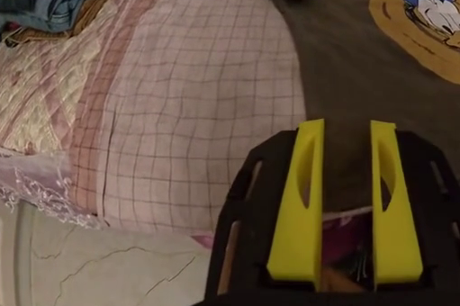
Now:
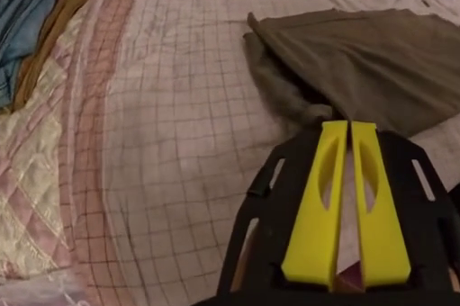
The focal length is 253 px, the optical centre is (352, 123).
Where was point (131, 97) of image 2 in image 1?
[156, 29]
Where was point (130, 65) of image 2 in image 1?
[164, 3]
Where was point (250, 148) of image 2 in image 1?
[233, 81]
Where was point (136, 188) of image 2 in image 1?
[132, 97]
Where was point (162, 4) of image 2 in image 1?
out of view
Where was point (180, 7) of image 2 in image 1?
out of view
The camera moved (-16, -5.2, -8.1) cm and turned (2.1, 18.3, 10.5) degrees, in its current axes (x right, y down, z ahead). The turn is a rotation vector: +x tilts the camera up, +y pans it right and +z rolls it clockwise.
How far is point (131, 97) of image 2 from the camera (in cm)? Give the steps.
Match in image 1: (156, 29)
Lens distortion: too large to triangulate
Depth by eye: about 34.8 cm
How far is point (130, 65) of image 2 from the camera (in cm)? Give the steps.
Match in image 1: (164, 3)
Lens distortion: too large to triangulate
Depth by eye: about 37.8 cm
